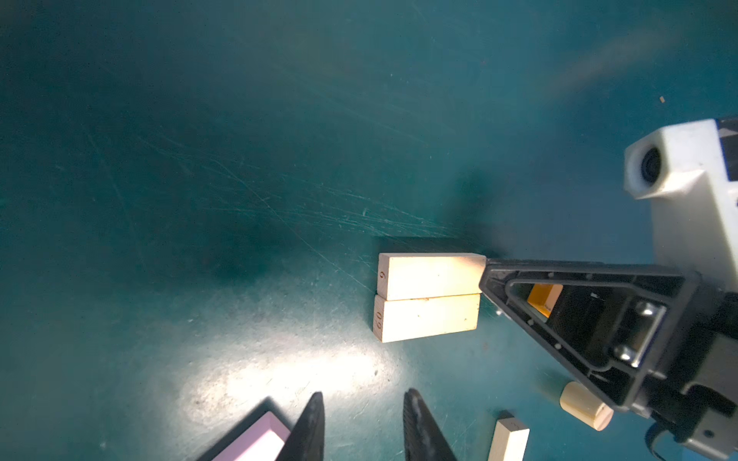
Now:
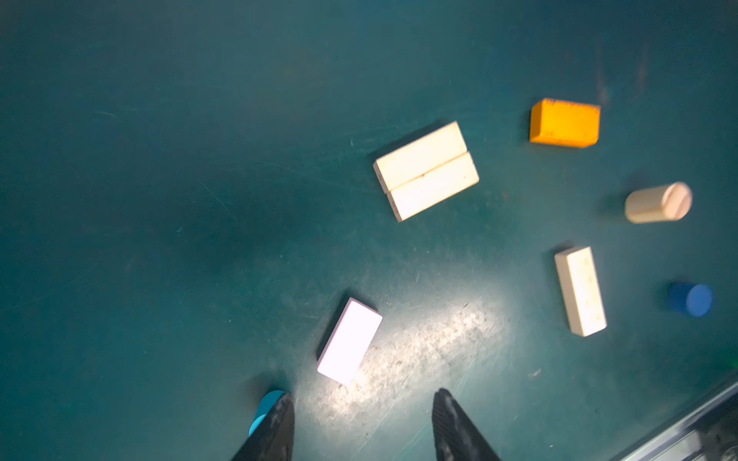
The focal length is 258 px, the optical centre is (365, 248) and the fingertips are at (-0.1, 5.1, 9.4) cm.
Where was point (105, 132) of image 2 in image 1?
out of view
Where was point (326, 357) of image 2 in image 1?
out of view
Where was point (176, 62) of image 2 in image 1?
out of view
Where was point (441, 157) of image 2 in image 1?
[454, 288]
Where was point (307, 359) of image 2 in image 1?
out of view
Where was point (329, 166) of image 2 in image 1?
[321, 227]
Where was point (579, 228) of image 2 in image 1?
[525, 398]
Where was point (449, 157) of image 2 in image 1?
[462, 291]
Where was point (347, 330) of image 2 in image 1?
out of view
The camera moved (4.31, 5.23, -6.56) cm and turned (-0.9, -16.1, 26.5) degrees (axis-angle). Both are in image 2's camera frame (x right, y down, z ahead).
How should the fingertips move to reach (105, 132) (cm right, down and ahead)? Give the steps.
Same point in image 1: out of view, so can't triangulate
Depth ≈ 19.0 cm
Right of the camera ≈ -19.1 cm
Down from the camera ≈ -8.1 cm
Offset = (right, down, depth) - fingertips = (-19.1, -8.1, 19.0) - (-0.1, 5.1, 9.4) = (-19.0, -13.2, 9.6) cm
Is that point where the fingertips would close? no
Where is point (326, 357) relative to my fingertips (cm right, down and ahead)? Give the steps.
Same point in image 1: out of view, so can't triangulate
Depth ≈ 20.5 cm
Right of the camera ≈ -3.1 cm
Down from the camera ≈ 8.1 cm
Offset = (right, down, depth) - fingertips = (-3.1, 8.1, 20.5) - (-0.1, 5.1, 9.4) = (-3.0, 3.0, 11.1) cm
Is that point where the fingertips would close? no
